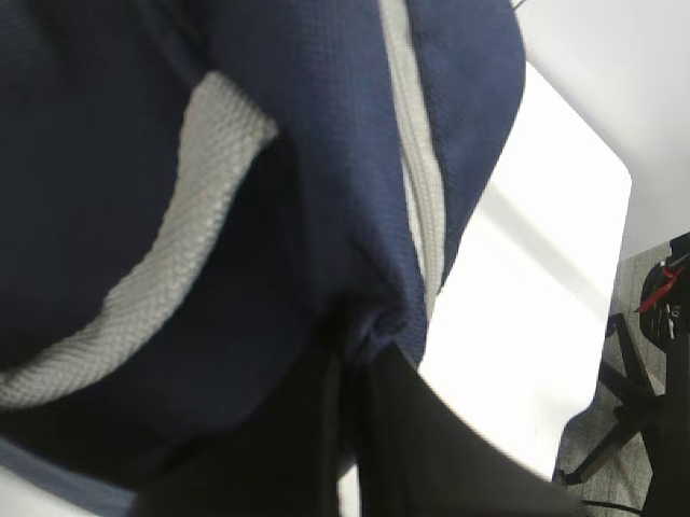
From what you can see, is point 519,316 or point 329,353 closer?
point 329,353

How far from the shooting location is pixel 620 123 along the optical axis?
746 mm

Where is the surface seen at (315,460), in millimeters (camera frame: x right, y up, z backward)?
(-4, -27, -65)

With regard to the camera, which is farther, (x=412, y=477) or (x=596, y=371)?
(x=596, y=371)

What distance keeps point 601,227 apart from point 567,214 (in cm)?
5.3

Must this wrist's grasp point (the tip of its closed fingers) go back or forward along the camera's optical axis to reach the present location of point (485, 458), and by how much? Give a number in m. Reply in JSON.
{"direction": "back", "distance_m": 0.053}

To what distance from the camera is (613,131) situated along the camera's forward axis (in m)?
0.756

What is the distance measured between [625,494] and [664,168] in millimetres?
1294

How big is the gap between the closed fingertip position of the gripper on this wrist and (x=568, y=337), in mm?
385

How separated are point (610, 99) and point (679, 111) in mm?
91

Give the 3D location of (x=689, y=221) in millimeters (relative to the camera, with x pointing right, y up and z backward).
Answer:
(545, 31, -848)

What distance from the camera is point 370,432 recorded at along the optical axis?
8.5 cm

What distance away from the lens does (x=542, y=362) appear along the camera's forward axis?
42.1cm

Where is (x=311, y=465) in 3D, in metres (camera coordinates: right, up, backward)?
(-0.004, -0.027, -0.063)

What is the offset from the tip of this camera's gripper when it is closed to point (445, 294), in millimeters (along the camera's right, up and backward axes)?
(73, -9, -278)

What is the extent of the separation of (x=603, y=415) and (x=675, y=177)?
121.1 cm

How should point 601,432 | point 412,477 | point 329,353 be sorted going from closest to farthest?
1. point 412,477
2. point 329,353
3. point 601,432

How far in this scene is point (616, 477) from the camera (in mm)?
1656

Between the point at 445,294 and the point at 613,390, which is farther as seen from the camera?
the point at 613,390

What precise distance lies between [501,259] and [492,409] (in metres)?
0.136

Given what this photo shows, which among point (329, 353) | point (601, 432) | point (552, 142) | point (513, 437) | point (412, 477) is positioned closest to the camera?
point (412, 477)

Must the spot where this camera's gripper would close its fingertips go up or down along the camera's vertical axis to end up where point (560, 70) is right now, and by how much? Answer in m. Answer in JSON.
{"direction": "up", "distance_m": 0.260}

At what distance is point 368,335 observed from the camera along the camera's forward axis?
0.107 metres

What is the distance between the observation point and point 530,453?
1.213ft

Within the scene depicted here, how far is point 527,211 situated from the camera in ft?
1.669

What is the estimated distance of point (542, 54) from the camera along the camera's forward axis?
27.94 inches

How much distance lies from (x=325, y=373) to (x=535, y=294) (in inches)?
15.82
